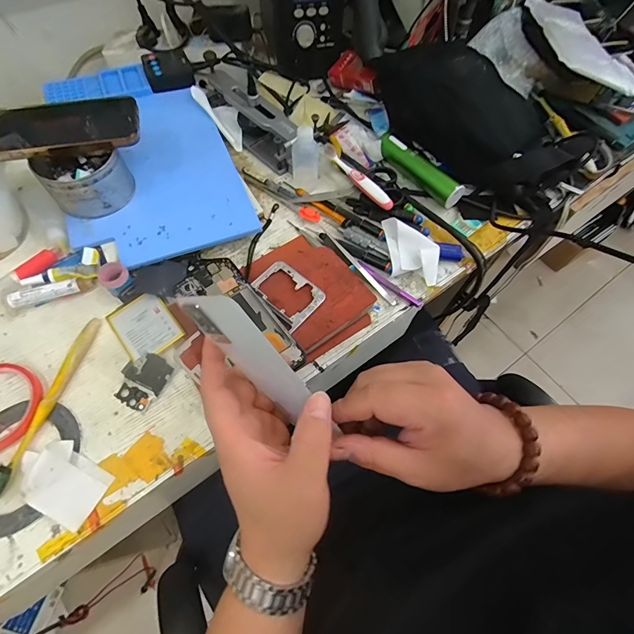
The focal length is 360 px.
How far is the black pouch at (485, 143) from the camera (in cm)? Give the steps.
Edge pixels: (382, 55), (560, 182)
True span ≈ 31.7 cm
Apparent span = √((560 − 382)² + (182 − 55)²) = 219 px
Distance from the camera = focal length × true span ÷ apparent span = 360 × 31.7 ÷ 219 = 52.1 cm
